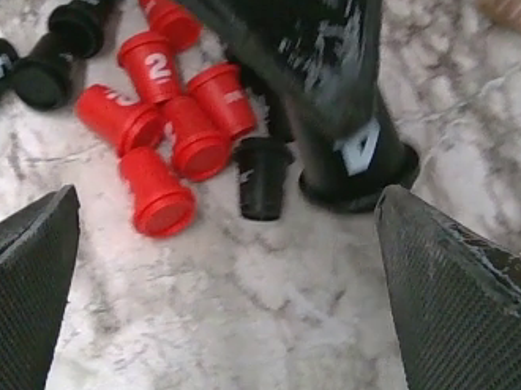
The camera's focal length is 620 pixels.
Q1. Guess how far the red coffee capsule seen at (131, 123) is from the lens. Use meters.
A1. Approximately 0.337m.

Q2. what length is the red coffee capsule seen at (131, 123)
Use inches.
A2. Approximately 2.0in.

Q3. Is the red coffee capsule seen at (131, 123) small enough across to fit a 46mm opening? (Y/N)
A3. Y.

